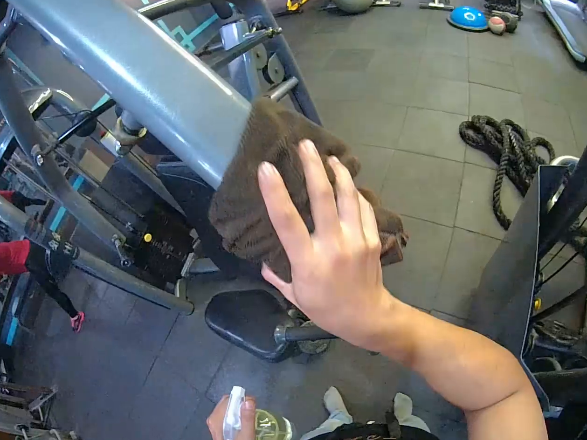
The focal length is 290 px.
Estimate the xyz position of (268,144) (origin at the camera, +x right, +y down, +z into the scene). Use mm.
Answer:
(-20, -61, 227)

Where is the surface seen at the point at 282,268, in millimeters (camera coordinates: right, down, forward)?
(-9, 40, 234)

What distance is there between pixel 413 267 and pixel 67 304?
2.872 m

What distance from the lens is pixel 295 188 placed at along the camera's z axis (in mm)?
221

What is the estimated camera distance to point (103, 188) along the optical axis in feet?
4.461

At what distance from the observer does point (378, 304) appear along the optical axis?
0.233 meters

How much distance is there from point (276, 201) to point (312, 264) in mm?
54

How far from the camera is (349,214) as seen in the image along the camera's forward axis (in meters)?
0.228

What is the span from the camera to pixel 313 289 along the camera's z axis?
22.0 centimetres

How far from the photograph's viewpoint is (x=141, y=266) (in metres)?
1.540

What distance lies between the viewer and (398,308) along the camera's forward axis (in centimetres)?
24.1

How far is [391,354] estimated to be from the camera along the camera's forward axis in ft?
0.745

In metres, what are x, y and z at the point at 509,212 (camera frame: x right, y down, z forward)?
(1.234, -0.056, 1.298)

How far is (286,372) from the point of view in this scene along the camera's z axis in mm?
1331
